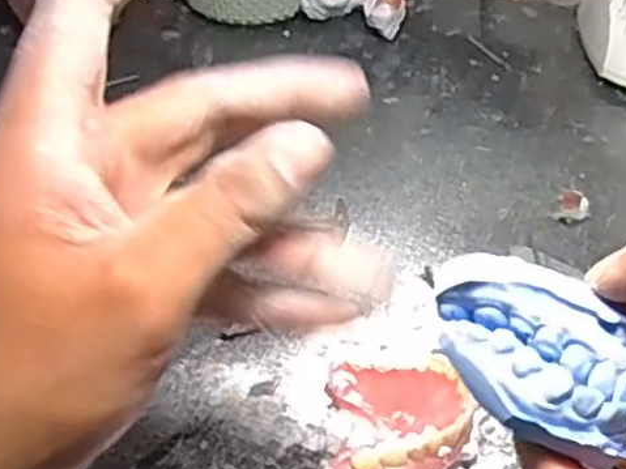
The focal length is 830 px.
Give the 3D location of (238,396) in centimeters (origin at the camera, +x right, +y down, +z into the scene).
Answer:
(-2.9, 6.5, 33.8)

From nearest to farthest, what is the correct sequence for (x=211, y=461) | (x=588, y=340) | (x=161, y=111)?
(x=588, y=340)
(x=161, y=111)
(x=211, y=461)

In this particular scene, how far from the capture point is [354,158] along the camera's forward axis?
45.5 centimetres

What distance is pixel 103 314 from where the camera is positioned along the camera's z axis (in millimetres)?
192

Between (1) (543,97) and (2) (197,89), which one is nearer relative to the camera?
(2) (197,89)

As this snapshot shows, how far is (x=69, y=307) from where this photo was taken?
7.55 inches

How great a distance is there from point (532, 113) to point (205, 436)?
0.276 metres

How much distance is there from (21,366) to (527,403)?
11.3cm

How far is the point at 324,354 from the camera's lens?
352 mm

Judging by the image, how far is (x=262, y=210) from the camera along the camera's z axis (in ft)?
0.712

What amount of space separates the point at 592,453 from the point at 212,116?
5.50 inches

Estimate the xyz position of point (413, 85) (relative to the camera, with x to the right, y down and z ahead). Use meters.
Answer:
(0.062, -0.091, 0.508)

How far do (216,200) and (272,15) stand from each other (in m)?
0.365

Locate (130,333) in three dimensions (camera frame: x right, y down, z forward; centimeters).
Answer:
(-4.1, 2.3, 19.4)

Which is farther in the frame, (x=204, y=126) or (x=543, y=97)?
(x=543, y=97)

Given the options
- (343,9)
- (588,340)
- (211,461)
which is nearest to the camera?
(588,340)

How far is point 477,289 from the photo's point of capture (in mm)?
203

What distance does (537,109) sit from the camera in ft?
1.587

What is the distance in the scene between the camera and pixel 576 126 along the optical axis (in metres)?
0.472

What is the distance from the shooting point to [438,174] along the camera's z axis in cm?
44.3

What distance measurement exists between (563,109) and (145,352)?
0.357 meters

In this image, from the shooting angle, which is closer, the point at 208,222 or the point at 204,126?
the point at 208,222

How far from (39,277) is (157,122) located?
65 millimetres
